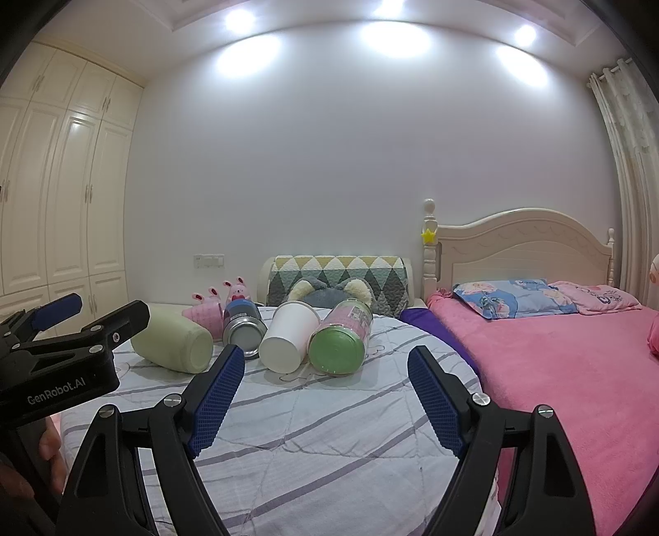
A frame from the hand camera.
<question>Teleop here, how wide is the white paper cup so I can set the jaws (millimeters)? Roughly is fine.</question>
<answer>52</answer>
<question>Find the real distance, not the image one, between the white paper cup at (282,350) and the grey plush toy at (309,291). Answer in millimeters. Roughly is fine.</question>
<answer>817</answer>
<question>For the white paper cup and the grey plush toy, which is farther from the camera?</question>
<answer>grey plush toy</answer>
